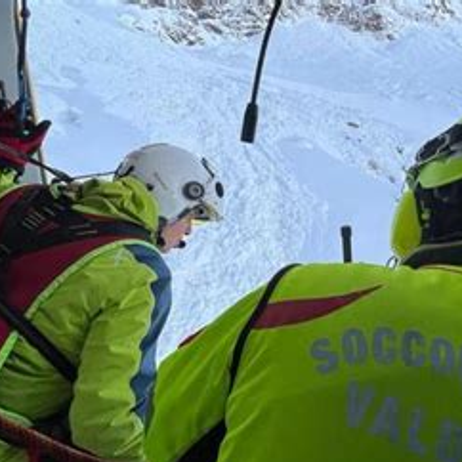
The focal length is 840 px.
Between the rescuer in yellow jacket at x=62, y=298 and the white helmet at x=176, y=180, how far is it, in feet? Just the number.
1.7
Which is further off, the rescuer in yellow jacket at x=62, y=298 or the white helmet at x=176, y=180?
white helmet
